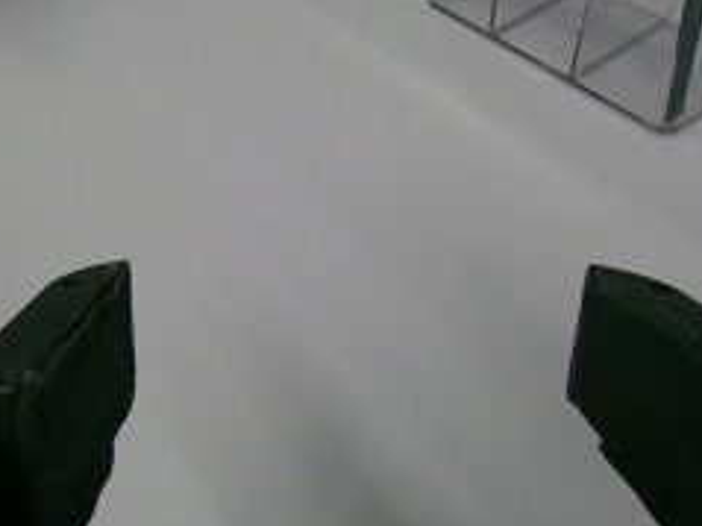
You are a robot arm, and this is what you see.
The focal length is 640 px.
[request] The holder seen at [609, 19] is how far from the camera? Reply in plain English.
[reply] In this image, the depth of the holder seen at [609, 19] is roughly 0.222 m.
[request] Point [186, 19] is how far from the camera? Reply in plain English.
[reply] In this image, the depth of point [186, 19] is roughly 0.306 m.
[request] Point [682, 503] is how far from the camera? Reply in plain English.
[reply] In this image, the depth of point [682, 503] is roughly 0.078 m.
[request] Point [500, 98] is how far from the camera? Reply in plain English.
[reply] In this image, the depth of point [500, 98] is roughly 0.249 m.
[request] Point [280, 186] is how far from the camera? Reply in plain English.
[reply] In this image, the depth of point [280, 186] is roughly 0.231 m.
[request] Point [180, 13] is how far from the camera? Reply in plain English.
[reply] In this image, the depth of point [180, 13] is roughly 0.311 m.
